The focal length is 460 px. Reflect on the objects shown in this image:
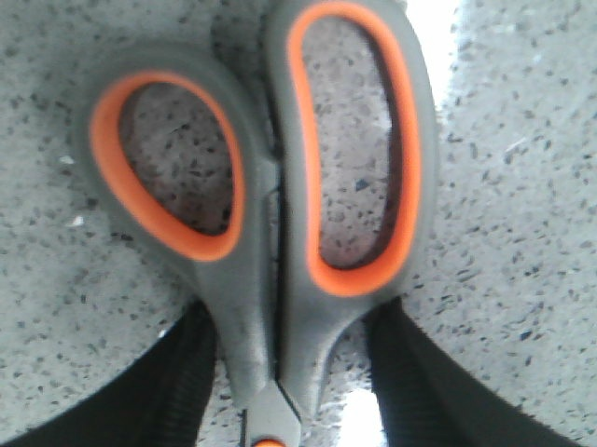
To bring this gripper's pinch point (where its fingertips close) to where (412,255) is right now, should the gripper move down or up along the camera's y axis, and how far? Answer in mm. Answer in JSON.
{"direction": "up", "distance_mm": 21}

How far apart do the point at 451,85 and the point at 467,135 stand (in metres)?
0.012

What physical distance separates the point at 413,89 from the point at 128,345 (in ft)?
0.325

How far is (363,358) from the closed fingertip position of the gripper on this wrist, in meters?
0.023

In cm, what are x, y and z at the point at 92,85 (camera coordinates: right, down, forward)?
(-4.3, -2.5, 9.7)

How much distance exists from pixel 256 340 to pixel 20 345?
6.7 cm

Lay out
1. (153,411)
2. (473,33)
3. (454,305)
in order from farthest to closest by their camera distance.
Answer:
1. (454,305)
2. (473,33)
3. (153,411)

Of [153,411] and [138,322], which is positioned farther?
[138,322]

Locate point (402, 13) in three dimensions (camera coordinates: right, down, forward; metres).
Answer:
(0.022, -0.040, 0.097)

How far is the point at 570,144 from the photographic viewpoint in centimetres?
10.8

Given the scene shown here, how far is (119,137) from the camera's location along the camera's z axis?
107mm

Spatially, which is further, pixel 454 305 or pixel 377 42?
pixel 454 305

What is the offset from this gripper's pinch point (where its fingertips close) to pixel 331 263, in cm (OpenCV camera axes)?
(0.9, -1.8, 0.2)

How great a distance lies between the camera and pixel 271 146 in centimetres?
10.1

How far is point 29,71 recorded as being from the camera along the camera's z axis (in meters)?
0.104

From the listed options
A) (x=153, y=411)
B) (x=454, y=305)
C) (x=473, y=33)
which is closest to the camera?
(x=153, y=411)

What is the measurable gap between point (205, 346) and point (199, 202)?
0.116 ft

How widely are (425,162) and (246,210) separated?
4.2 cm

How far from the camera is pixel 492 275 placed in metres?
0.118

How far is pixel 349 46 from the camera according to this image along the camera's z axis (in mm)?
102

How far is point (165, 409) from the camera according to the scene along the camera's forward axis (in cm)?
7.0

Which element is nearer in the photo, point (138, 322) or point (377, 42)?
point (377, 42)

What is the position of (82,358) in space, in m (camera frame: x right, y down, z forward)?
(-0.060, 0.042, 0.128)

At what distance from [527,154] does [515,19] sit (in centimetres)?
3.0

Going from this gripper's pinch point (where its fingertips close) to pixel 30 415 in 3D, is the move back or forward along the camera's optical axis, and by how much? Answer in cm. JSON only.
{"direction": "forward", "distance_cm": 1.8}

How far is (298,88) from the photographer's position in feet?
0.319

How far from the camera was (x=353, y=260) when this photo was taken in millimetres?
118
